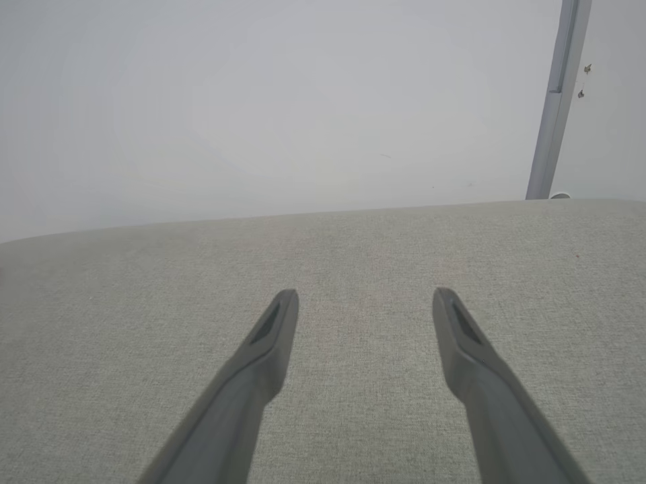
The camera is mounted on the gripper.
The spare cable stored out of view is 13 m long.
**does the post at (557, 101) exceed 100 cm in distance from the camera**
no

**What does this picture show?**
Two grey gripper fingers reach over an empty, fabric-like grey-beige surface, with a pale wall and a grey vertical strip behind it.

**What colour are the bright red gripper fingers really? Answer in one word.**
Grey

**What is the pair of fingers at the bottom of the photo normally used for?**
Gripping and holding objects

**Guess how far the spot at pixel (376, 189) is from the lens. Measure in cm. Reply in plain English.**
It's about 60.3 cm away.

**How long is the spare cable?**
13 m

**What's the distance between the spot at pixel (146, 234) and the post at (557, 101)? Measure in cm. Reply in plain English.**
They're about 67.8 cm apart.

